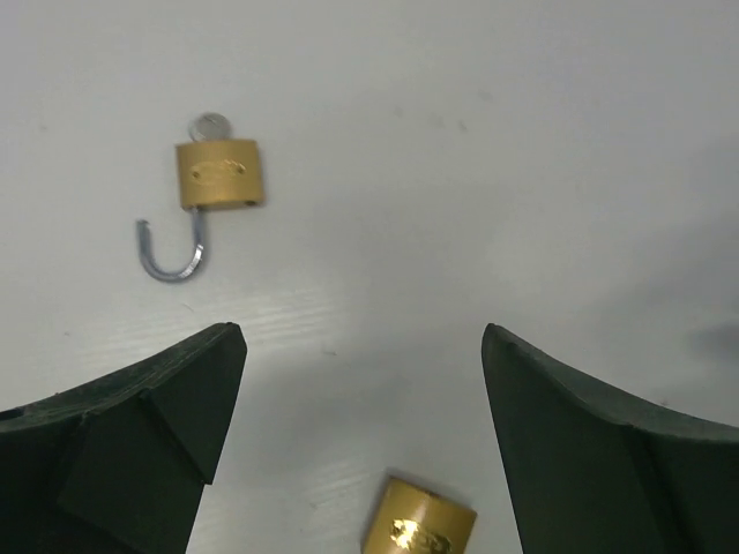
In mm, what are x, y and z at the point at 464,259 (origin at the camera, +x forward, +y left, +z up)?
(302, -60, 15)

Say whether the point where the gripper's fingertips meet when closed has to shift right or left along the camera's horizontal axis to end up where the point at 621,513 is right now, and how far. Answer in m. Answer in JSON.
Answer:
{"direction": "right", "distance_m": 0.040}

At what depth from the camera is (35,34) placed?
0.921ft

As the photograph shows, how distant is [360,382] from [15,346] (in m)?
0.20

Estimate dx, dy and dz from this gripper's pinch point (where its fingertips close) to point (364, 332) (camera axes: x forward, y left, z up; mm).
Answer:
(135, 2, -16)

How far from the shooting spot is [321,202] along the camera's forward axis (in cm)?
29.2

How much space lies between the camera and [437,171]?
30.8 centimetres

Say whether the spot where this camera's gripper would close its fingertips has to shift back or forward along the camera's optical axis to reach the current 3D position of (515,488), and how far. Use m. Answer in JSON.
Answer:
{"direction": "back", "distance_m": 0.039}

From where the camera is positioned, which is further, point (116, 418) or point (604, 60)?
point (604, 60)

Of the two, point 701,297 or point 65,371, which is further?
point 701,297

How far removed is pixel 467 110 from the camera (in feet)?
1.05

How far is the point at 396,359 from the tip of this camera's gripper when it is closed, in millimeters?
140

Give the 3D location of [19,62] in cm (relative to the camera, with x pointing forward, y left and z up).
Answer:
(27.7, 22.0, 13.5)

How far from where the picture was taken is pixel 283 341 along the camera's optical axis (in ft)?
0.90

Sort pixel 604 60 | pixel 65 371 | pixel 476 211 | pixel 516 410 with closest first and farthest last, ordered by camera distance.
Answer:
pixel 516 410, pixel 65 371, pixel 476 211, pixel 604 60

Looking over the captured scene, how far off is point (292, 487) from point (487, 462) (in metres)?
0.12

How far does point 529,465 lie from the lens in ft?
0.33

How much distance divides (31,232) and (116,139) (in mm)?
74

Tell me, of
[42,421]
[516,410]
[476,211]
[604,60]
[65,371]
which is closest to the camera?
[42,421]

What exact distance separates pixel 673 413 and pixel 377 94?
0.927ft

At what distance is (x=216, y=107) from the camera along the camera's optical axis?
0.956 ft

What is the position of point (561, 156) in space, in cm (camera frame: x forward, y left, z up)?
(32.5, -13.6, 9.1)

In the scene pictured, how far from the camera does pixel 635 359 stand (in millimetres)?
310

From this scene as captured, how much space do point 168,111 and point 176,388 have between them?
24.4 centimetres

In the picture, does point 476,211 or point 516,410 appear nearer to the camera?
point 516,410

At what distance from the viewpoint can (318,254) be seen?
0.29 m

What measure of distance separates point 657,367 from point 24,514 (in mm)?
351
